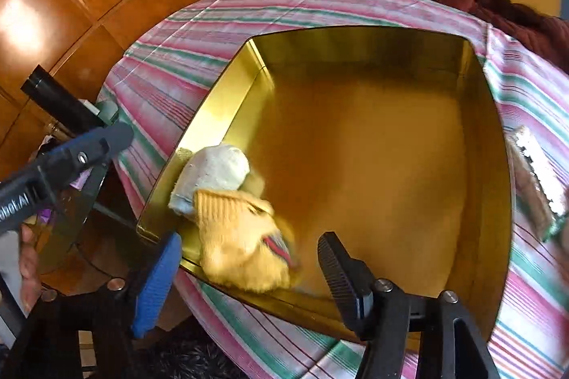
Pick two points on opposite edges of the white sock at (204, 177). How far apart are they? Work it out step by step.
Real span ≈ 7.9 cm
Endpoints: (170, 198), (244, 154)
Span in the image = √((244 − 170)² + (198 − 154)²) = 86 px
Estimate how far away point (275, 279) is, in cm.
16.1
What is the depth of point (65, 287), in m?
0.920
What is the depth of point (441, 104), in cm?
19.0
